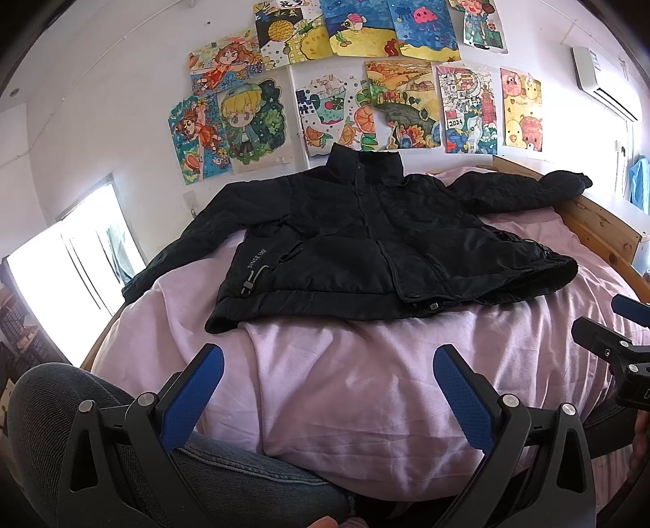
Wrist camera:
> From the camera, how far is the spot at [323, 423]?
1. 103 mm
2. 170 mm
2. 170 mm
> From the camera, how far is the spot at [210, 131]?
1. 372 mm
2. 1650 mm
3. 784 mm
4. 177 mm
3. 784 mm
> From the camera, how far is the spot at [305, 206]?
1. 620 mm
2. 1872 mm
3. 1077 mm
4. 357 mm
1. 620 mm
> From the camera, how far is the spot at [329, 318]?
1. 388 mm
2. 231 mm
2. 231 mm
